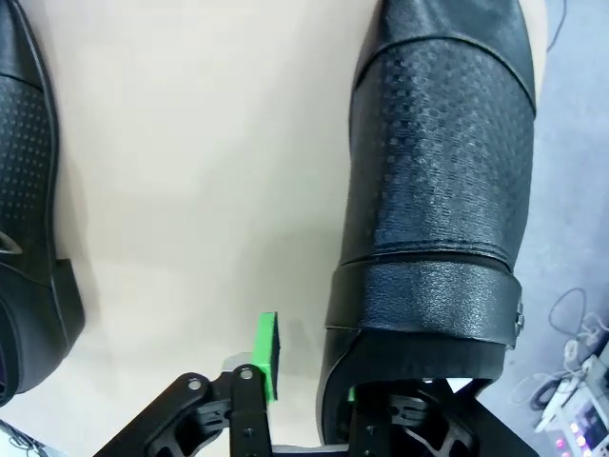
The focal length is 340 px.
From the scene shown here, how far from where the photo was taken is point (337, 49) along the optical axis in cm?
14.3

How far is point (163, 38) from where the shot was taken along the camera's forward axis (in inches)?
5.67

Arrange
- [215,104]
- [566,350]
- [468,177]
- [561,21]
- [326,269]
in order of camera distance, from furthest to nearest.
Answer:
[566,350]
[561,21]
[326,269]
[215,104]
[468,177]

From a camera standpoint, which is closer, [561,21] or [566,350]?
[561,21]

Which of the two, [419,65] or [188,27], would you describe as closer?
[419,65]

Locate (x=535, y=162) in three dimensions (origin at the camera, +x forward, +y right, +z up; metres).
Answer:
(0.997, 0.805, 0.252)

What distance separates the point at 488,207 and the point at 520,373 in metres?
1.79

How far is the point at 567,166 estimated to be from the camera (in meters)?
0.98

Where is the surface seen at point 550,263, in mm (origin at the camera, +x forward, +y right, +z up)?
(1143, 993, -113)

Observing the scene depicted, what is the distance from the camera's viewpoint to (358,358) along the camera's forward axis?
0.329 feet

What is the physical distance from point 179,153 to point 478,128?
14.1 cm

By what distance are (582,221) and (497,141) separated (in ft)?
4.64

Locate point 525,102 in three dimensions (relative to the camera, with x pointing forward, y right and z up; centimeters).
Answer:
(11.0, 8.8, 5.3)

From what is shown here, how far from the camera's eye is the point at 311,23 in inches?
5.46

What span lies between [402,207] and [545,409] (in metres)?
2.24

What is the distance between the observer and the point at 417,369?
9.1 centimetres

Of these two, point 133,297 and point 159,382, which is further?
point 159,382

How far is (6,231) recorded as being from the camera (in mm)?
141

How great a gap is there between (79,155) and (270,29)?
0.13m

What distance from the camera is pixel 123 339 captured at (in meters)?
0.23

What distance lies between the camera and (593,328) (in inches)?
49.61

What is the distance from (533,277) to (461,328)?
1.41 meters

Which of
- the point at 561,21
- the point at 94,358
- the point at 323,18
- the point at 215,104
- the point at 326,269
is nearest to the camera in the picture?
the point at 323,18
